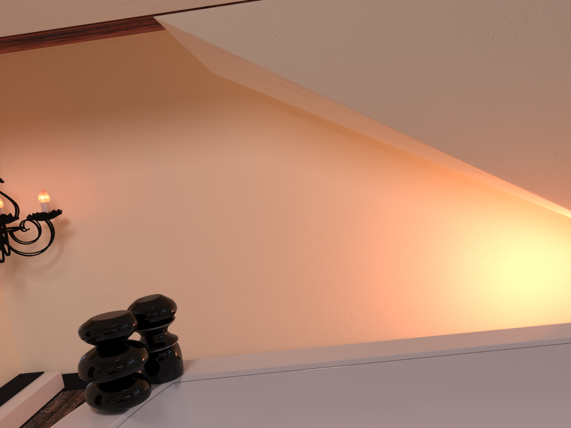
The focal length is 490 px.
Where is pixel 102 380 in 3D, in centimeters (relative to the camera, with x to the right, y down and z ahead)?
(-38, 30, 102)

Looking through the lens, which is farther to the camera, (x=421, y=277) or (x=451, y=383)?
(x=421, y=277)

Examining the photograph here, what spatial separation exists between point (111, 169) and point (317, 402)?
6.44ft

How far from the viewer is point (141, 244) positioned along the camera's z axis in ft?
9.05

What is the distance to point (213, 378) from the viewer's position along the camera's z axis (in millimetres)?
1220

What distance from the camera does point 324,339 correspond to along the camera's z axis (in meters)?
2.81

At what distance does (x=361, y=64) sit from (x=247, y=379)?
91cm

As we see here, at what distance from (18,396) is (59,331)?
0.41 metres

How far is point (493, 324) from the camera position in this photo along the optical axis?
2.74 m

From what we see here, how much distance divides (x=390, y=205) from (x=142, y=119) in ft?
4.62

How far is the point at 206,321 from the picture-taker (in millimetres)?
2821

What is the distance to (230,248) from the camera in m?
2.74

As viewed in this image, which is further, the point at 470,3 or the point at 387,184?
the point at 387,184

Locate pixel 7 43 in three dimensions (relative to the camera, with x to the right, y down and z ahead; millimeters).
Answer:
(-763, -523, 1356)

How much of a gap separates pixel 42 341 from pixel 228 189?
143 centimetres

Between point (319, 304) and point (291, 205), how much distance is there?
576mm

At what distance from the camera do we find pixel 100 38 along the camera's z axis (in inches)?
55.9

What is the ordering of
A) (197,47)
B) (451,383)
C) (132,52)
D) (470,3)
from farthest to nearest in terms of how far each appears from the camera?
(132,52), (197,47), (470,3), (451,383)

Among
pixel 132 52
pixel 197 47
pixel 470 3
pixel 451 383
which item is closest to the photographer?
pixel 451 383

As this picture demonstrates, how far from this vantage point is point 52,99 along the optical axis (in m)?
2.67

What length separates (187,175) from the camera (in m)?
2.68

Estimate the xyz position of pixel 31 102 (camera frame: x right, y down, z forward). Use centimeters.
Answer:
(-138, -71, 268)

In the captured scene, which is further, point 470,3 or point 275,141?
point 275,141
